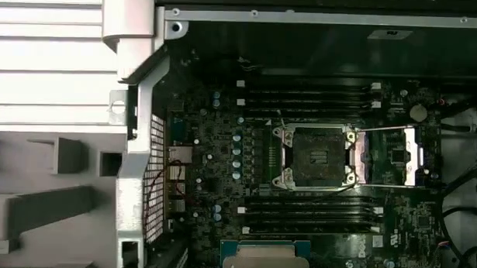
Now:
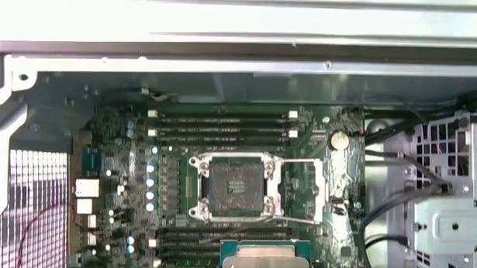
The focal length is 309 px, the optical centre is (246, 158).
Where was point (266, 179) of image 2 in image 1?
[348, 149]
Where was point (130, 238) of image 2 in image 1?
[217, 206]
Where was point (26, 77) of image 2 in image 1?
[178, 28]
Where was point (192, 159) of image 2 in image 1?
[276, 129]
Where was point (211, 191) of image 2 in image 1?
[294, 161]
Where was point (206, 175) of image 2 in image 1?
[290, 145]
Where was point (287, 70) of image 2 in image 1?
[424, 24]
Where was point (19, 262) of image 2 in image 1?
[147, 214]
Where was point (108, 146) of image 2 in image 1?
[192, 116]
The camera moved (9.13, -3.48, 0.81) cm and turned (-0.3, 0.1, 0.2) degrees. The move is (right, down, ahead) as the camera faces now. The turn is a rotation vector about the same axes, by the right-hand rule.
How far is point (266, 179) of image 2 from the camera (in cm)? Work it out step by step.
In image 1: (348, 149)
Lens distortion: small
Corrected for the turn = (348, 149) rotated by (0.3, -0.1, -0.2) degrees = (347, 147)
Parallax in x = 347 − 266 = 81 px
Pixels from centre = 347 − 246 = 101 px
Depth = (focal length × move right − pixels from centre × move ahead) ÷ parallax = (309 × 9.13 − 101 × 0.81) ÷ 81 = (2821.17 − 81.81) ÷ 81 = 2739.36 ÷ 81 = 33.8 cm
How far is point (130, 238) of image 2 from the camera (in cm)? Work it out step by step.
In image 1: (217, 206)
Lens distortion: small
Corrected for the turn = (217, 206) rotated by (0.3, -0.1, -0.2) degrees = (217, 204)
Parallax in x = 217 − 130 = 87 px
Pixels from centre = 217 − 246 = -29 px
Depth = (focal length × move right − pixels from centre × move ahead) ÷ parallax = (309 × 9.13 − (-29) × 0.81) ÷ 87 = (2821.17 − (-23.49)) ÷ 87 = 2844.66 ÷ 87 = 32.7 cm
